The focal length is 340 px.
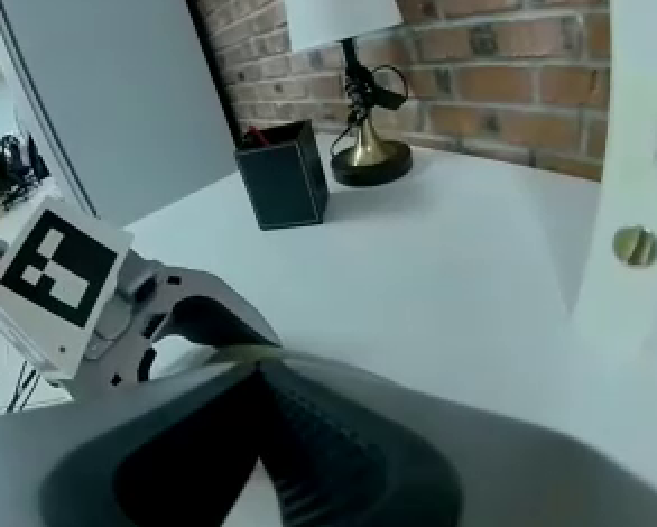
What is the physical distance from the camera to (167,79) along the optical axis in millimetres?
784

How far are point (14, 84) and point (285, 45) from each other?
715 millimetres

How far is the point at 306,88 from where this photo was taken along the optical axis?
2.313 ft

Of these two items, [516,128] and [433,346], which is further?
[516,128]

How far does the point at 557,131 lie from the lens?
386 mm

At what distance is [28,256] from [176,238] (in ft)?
1.24

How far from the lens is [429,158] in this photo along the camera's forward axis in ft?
1.72

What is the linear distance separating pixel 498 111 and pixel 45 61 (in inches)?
39.09

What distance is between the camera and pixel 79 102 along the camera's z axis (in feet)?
2.16

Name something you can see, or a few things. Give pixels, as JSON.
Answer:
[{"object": "white upright panel", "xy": [651, 43]}]

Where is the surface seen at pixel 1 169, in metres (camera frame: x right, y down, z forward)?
(-4.639, -1.148, 3.336)

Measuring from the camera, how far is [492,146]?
47.2 cm

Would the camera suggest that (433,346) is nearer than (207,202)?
Yes

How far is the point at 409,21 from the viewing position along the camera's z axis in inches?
17.01

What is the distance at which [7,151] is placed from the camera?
3.43 m

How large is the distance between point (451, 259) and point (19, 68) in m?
1.01

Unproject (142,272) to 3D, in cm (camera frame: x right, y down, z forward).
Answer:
(-11.5, 0.9, 19.3)

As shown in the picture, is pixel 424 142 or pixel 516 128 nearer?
pixel 516 128
